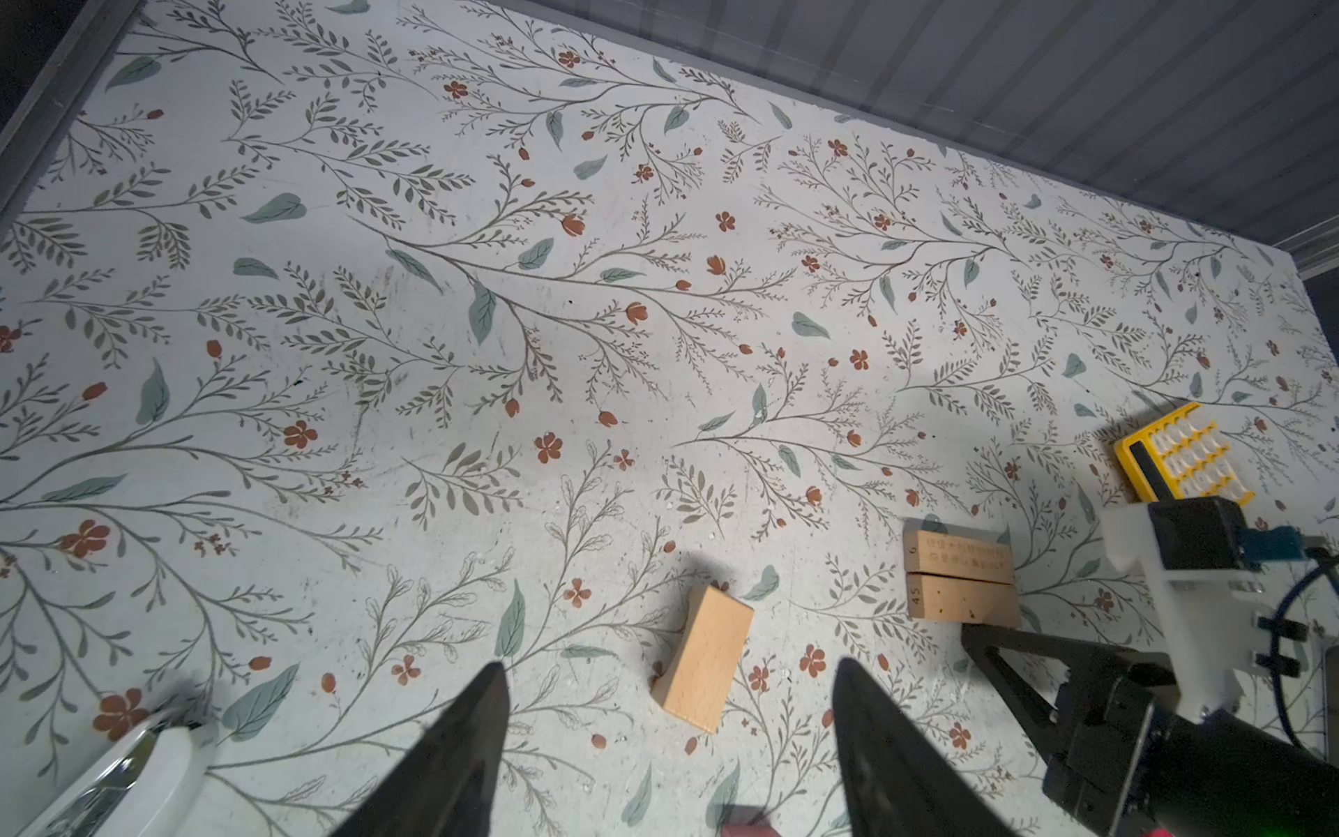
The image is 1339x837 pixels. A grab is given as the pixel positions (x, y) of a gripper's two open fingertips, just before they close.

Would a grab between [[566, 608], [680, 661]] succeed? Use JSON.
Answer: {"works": false, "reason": "finger_hits_object"}

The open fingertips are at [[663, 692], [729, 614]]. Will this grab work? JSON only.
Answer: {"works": false, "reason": "too_narrow"}

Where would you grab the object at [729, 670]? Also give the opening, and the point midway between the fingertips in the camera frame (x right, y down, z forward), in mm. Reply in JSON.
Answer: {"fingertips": [[654, 631], [740, 672]], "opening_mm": 53, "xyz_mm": [15, 120, 261]}

